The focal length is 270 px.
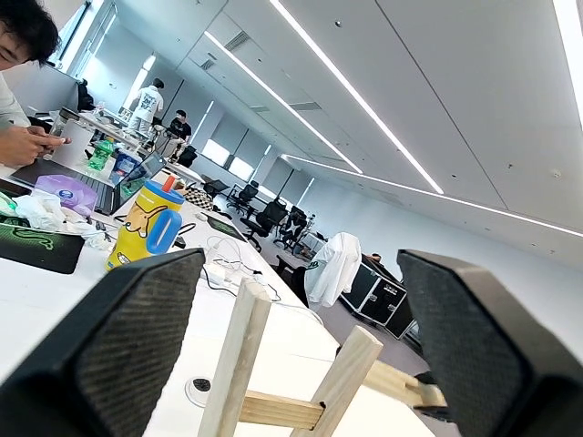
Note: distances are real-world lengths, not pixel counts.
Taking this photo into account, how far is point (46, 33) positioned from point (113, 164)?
1.972 feet

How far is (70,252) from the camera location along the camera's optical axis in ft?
1.862

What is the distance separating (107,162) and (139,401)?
61.48 inches

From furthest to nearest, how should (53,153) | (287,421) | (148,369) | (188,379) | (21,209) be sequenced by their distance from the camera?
(53,153) > (21,209) > (188,379) > (287,421) > (148,369)

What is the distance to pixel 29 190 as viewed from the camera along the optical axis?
2.275 ft

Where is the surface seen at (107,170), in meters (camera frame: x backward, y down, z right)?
(-1.284, -0.316, -0.885)

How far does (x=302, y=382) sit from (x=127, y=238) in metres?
0.481

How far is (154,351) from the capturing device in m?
0.067

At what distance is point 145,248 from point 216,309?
224 mm

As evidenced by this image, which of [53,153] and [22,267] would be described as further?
[53,153]

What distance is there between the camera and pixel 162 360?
71 mm

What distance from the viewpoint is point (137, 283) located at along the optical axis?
0.199 ft

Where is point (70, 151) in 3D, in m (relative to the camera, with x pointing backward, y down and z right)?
(-1.011, -0.319, -0.832)

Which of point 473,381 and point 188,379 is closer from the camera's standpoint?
point 473,381

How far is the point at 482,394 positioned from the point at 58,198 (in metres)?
0.832

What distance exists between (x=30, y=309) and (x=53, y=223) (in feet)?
0.915

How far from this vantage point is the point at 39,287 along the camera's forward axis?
0.438 m

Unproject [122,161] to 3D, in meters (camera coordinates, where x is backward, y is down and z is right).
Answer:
(-1.188, -0.331, -0.752)

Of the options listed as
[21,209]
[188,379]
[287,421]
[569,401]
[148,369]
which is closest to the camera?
[569,401]

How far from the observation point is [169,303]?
7.4 centimetres

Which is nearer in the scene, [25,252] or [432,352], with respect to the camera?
[432,352]

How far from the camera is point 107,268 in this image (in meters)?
0.588

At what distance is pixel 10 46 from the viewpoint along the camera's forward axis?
70.9 centimetres
